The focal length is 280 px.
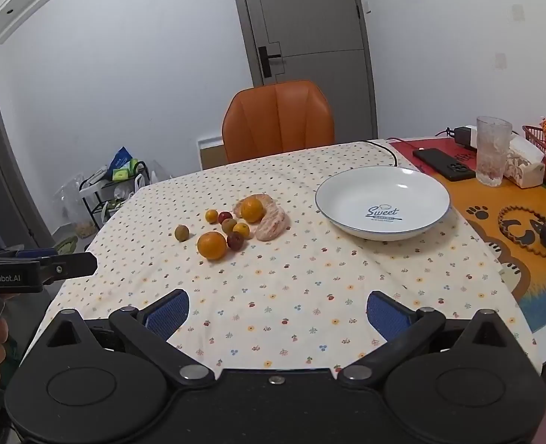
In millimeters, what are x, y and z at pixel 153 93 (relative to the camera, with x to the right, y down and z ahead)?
(-902, -969, 1805)

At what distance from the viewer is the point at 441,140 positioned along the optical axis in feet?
2.12

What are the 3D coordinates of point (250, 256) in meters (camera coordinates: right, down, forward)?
(-0.031, 0.048, 0.381)

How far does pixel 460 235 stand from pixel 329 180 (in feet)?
0.74

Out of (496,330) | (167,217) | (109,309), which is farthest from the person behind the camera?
(167,217)

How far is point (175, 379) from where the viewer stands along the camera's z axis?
0.05 m

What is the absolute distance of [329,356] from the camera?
0.23 m

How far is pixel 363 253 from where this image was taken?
0.33 m

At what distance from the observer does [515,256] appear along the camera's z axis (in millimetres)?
262

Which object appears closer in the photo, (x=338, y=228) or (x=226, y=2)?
(x=338, y=228)

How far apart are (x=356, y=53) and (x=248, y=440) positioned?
7.123 feet

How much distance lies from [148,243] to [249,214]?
19.5 cm

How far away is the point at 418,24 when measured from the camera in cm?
94.1

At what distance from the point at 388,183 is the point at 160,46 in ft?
6.49

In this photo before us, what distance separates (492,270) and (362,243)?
179mm

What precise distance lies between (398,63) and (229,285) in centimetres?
160.0

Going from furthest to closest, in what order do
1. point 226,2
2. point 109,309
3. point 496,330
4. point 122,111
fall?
1. point 122,111
2. point 226,2
3. point 109,309
4. point 496,330

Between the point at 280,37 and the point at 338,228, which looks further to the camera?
the point at 280,37

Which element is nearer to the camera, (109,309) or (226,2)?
(109,309)

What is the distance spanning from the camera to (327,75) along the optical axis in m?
1.79

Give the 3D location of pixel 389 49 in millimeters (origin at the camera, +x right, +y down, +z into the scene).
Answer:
(706, -1054, 1351)

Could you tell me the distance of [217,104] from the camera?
189.2 centimetres

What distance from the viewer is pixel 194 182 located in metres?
0.69
